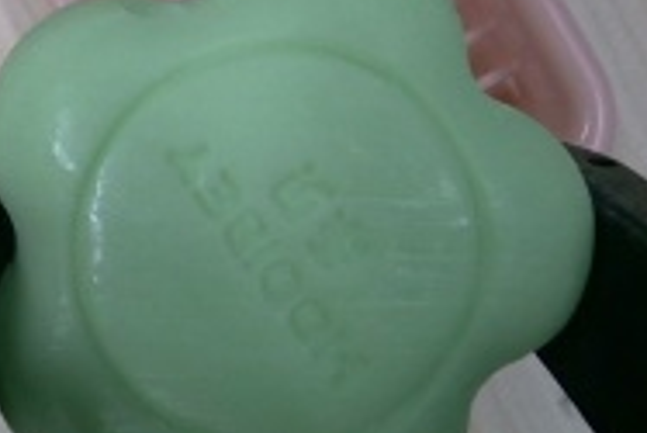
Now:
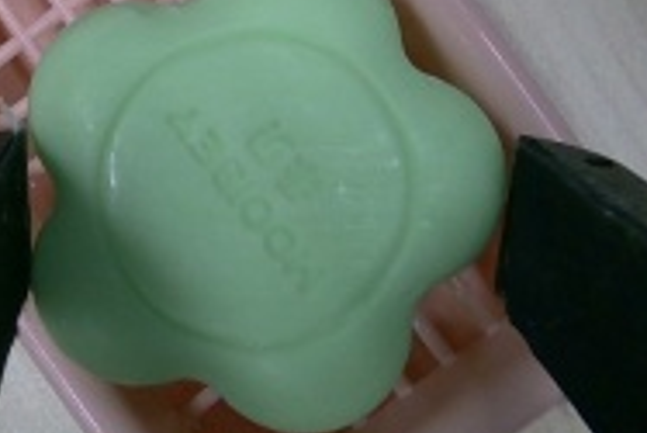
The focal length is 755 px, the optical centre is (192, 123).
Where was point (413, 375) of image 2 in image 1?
hidden
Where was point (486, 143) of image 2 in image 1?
moved
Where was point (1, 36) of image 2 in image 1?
out of view
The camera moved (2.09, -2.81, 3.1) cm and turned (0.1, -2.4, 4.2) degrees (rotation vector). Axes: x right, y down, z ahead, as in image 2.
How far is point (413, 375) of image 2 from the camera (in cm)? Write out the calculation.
In image 1: hidden, so can't triangulate
Estimated depth ~ 12.3 cm
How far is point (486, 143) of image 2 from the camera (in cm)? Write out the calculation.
In image 1: it moved, so can't triangulate
Estimated depth ~ 8.7 cm
